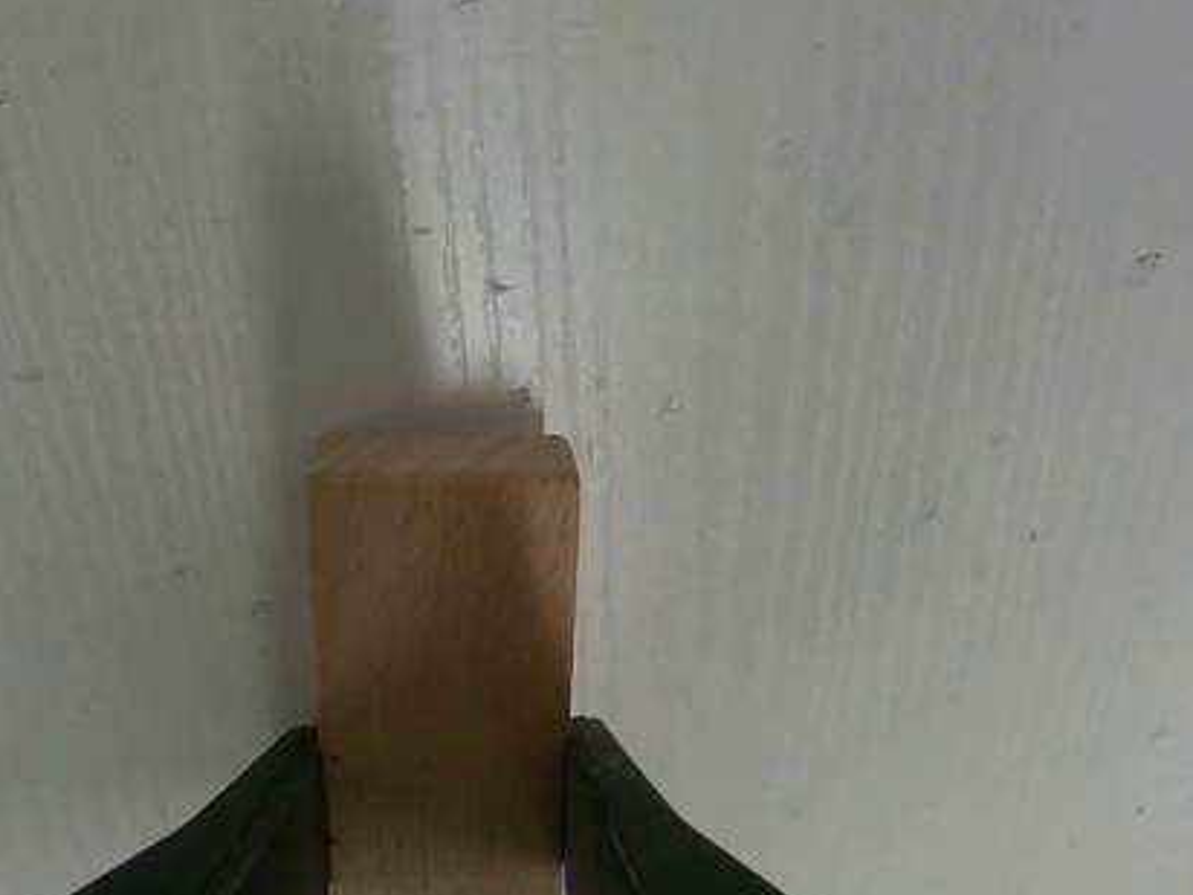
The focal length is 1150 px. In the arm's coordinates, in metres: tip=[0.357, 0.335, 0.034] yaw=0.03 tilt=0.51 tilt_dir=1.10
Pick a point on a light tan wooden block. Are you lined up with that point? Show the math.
Light tan wooden block: at (444, 740)
Where the gripper would land: (449, 750)
Gap right in the picture: about -0.004 m
Gap up in the picture: about 0.011 m
Picture right, in the arm's axes = (cos(yaw), sin(yaw)) = (cos(0.03), sin(0.03)) = (1.000, 0.030)
Picture up, in the arm's axes = (-sin(yaw), cos(yaw)) = (-0.030, 1.000)
Move = gap right * picture right + gap up * picture up = -0.004 * (1.000, 0.030) + 0.011 * (-0.030, 1.000) = (-0.004, 0.011) m
New position = tip + move = (0.357, 0.335) + (-0.004, 0.011) = (0.353, 0.346) m
Distance to move = sqrt((-0.004)^2 + 0.011^2) = 0.012 m
Lined up (within 0.02 m)? 0.012 < 0.02, so yes
